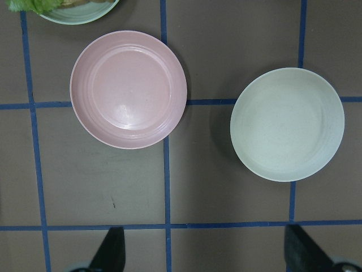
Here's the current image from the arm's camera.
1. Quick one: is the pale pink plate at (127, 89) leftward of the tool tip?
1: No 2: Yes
2: Yes
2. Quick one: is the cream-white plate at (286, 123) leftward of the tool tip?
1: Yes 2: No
2: No
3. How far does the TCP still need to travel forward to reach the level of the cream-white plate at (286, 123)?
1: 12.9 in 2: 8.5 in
1: 12.9 in
